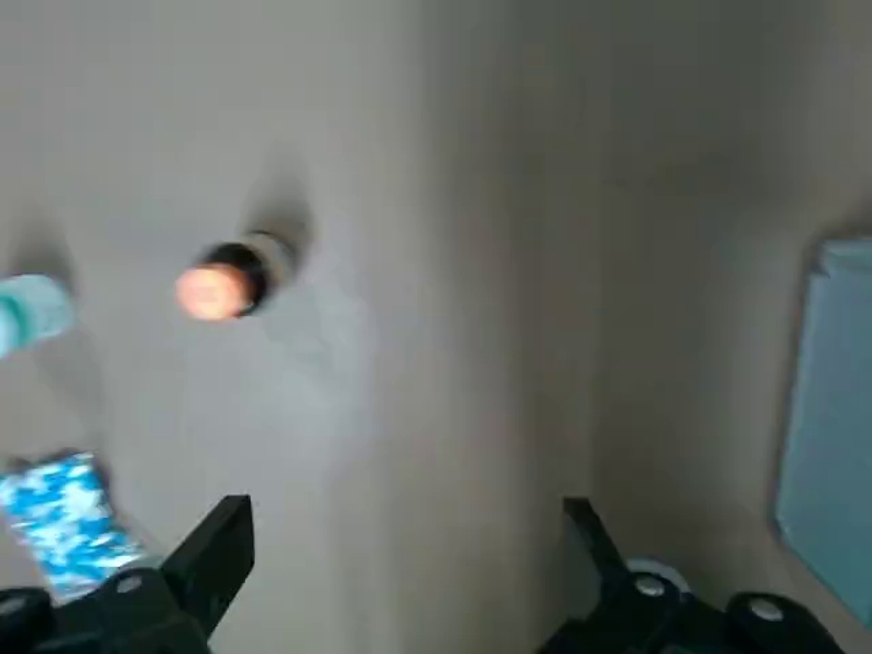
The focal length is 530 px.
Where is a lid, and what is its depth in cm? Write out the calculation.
Location: (213, 292)
Edges: (213, 265), (213, 319)
Apparent size = 319 − 265 = 54 px
Actual size ≈ 2.9 cm
Depth = focal length × actual size ÷ apparent size = 530 × 2.9 ÷ 54 = 28.5 cm
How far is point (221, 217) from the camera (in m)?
0.36
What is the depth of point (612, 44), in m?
0.34
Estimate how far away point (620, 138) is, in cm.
35.1
